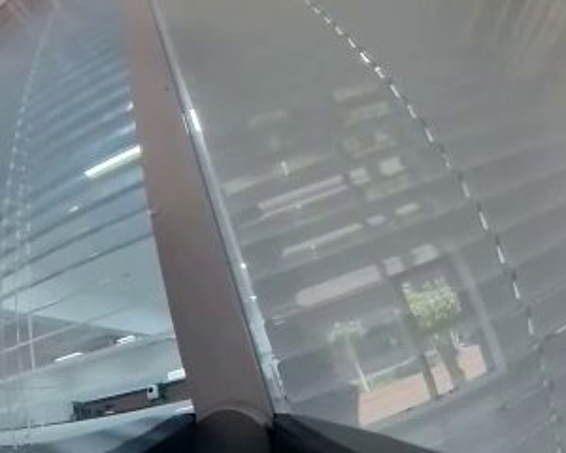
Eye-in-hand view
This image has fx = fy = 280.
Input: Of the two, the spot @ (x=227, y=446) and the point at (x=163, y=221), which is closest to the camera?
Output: the spot @ (x=227, y=446)
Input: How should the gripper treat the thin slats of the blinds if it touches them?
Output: Gently, so they don't bend
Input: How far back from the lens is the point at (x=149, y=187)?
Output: 12.7 centimetres
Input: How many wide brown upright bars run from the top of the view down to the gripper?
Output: One
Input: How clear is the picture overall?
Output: It is rather soft and hazy, with reflections on the glass that make details hard to see.
